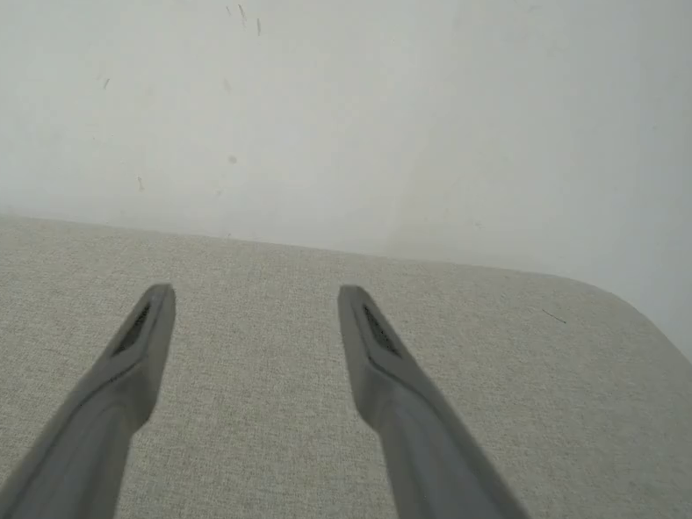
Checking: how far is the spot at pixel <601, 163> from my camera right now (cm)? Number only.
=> 55.3
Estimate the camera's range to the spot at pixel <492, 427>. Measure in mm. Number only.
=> 297
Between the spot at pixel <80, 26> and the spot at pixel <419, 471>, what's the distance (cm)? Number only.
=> 55.1
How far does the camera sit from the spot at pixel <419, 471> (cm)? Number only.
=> 6.6
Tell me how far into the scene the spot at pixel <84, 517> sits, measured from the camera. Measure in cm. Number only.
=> 5.8
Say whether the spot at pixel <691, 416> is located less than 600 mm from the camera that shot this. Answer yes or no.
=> Yes.
